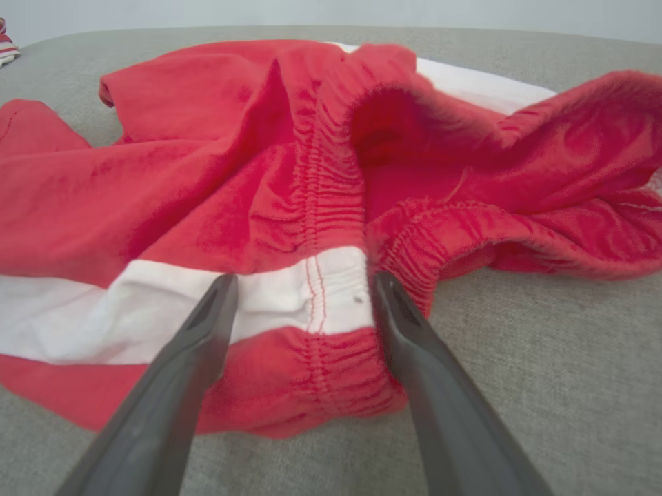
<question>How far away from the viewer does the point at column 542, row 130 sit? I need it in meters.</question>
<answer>0.118 meters</answer>
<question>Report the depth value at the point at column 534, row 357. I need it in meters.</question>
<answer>0.108 meters</answer>
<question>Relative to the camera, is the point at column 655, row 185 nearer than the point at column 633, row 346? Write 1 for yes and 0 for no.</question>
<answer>0</answer>
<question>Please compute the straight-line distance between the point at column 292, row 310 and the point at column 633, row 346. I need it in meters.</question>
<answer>0.110 meters</answer>
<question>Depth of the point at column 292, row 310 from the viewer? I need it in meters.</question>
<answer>0.100 meters</answer>
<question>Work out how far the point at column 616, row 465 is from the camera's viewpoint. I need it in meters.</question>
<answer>0.088 meters</answer>
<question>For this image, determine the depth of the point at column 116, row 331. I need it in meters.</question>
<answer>0.113 meters</answer>
